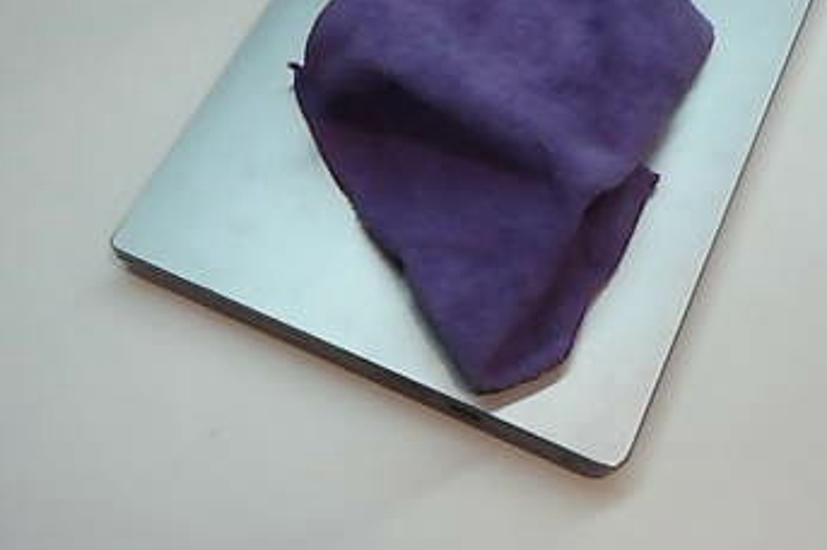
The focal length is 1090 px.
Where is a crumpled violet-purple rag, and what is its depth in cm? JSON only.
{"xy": [505, 114], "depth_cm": 40.7}
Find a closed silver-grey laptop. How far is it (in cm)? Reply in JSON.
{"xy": [777, 44], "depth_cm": 49.8}
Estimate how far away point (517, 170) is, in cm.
41.8
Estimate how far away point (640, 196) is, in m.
0.456
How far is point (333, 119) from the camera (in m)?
0.464
